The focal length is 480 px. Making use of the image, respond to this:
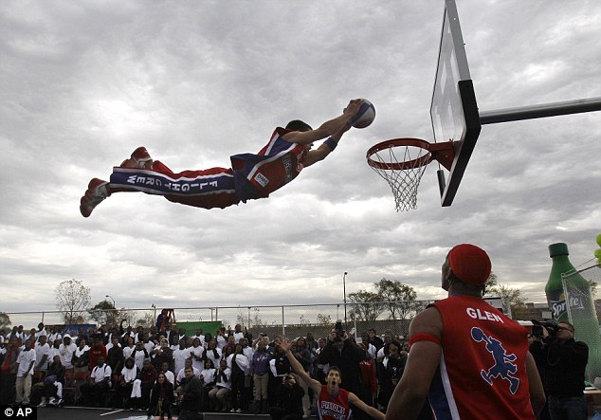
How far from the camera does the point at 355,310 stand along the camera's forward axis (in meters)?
14.2

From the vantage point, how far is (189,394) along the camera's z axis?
7.38 meters

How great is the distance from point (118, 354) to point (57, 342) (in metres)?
2.42

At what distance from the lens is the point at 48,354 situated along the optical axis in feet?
44.5

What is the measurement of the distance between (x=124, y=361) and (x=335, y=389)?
872 cm

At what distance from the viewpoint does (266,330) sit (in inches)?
610

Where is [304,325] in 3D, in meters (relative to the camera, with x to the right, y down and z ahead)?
(0.13, 3.55, 14.76)

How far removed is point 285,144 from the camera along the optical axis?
5.22m

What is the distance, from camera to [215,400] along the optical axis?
11.5 metres

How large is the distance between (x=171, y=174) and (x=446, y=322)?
4.30 m

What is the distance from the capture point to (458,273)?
6.65ft

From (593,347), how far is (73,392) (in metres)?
12.4

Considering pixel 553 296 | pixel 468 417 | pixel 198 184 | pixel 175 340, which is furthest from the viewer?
pixel 175 340

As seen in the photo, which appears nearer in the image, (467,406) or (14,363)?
(467,406)

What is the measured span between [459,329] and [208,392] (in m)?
11.0

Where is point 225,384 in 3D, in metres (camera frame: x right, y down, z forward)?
(-1.82, 4.20, 11.58)

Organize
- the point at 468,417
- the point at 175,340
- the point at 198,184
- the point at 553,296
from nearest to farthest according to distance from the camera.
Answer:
the point at 468,417 → the point at 198,184 → the point at 553,296 → the point at 175,340

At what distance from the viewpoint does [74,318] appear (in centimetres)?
1738

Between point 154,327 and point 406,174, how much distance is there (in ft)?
37.1

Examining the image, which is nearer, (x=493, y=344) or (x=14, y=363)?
(x=493, y=344)

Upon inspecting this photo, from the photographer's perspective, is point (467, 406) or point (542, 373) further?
point (542, 373)

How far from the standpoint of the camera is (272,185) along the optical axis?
5379 mm

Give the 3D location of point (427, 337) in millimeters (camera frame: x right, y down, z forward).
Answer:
(483, 484, 1818)
